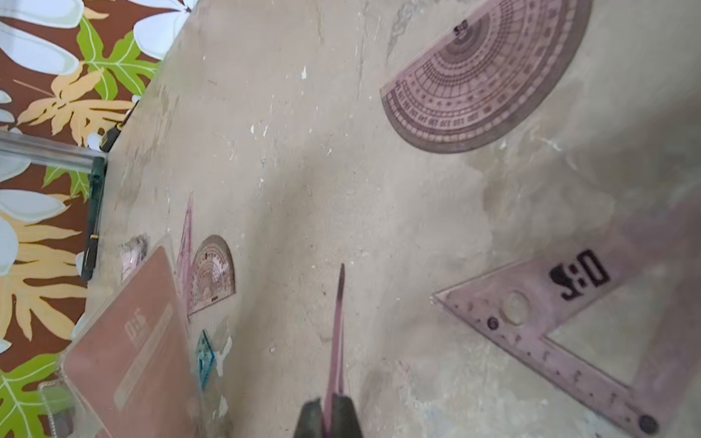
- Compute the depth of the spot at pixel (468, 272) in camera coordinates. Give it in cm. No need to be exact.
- 17 centimeters.
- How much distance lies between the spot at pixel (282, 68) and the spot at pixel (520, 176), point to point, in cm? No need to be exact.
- 20 centimeters.
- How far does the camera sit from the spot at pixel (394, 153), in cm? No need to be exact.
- 20 centimeters.
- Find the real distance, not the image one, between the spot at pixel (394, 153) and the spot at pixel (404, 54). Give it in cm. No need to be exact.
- 5 centimeters.
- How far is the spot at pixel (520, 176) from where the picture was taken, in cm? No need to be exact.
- 16 centimeters.
